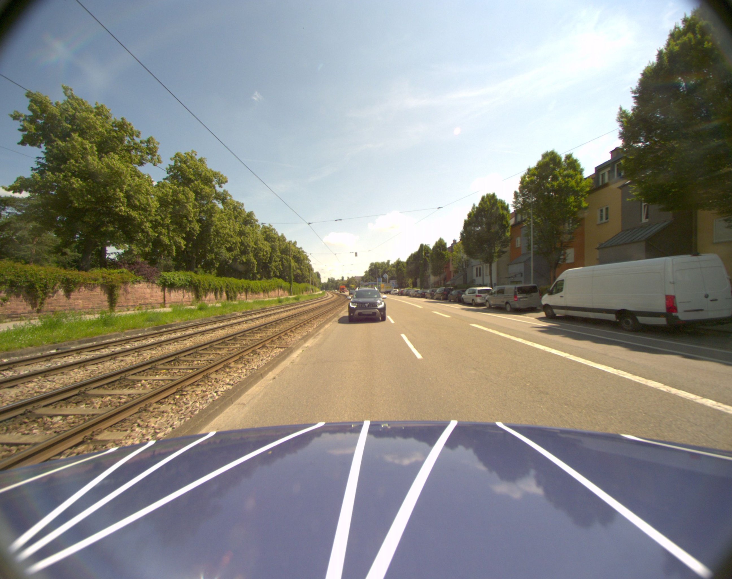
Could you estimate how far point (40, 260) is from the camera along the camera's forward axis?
1736 inches

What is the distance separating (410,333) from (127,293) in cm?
1881

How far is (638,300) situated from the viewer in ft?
29.9

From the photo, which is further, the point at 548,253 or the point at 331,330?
the point at 548,253

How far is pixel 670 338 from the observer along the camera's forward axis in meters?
8.82

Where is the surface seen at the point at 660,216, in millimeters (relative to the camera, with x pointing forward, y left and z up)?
(14830, -16893, 4391)

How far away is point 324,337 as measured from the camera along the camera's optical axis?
9.25 m

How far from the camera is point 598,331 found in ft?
34.8

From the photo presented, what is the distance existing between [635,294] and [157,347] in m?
15.9

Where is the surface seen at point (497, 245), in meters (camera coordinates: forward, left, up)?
(28.90, -14.60, 5.26)

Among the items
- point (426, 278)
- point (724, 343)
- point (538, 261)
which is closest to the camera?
point (724, 343)

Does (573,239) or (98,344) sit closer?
(98,344)

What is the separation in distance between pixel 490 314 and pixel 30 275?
24503 millimetres

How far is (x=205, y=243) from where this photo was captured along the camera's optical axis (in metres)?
29.5

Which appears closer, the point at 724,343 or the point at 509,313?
the point at 724,343

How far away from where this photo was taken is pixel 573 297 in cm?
1222

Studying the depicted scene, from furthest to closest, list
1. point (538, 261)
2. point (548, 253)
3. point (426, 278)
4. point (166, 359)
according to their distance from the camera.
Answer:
point (426, 278) > point (538, 261) > point (548, 253) > point (166, 359)

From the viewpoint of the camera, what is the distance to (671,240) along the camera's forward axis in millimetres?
14255

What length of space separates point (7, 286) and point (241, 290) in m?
21.7

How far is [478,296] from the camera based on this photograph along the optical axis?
23221mm

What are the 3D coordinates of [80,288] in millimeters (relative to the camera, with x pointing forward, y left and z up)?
(13858, 15473, 207)

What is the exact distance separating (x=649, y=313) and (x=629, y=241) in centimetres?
963

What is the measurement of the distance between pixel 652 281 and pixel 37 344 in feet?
61.8
